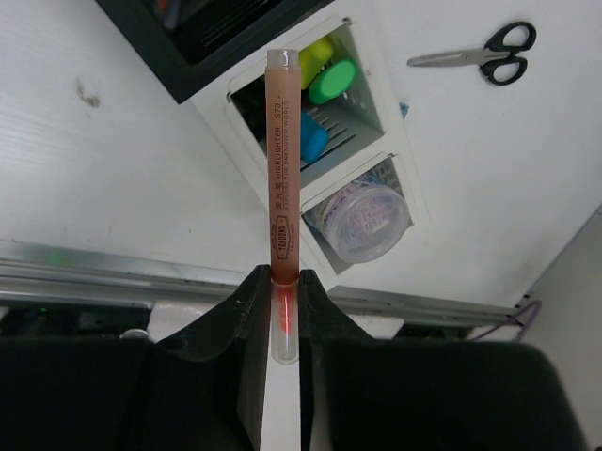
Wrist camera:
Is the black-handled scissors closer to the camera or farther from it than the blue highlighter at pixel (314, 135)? farther
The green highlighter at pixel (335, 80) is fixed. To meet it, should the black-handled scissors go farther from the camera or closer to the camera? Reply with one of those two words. closer
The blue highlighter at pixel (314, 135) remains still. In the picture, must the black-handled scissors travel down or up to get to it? down
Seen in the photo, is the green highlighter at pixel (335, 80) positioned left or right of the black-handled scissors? left
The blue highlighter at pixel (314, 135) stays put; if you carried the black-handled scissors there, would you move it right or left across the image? left
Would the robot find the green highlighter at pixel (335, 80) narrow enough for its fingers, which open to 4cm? yes
